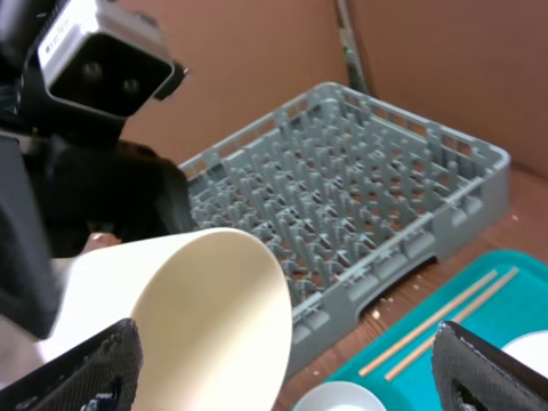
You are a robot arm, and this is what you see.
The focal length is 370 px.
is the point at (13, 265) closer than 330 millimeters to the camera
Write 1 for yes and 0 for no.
1
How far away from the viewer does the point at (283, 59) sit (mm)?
938 millimeters.
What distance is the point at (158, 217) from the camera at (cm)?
20.2 centimeters.
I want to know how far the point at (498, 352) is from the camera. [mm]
73 millimeters.
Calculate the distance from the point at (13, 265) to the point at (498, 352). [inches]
5.9 inches.
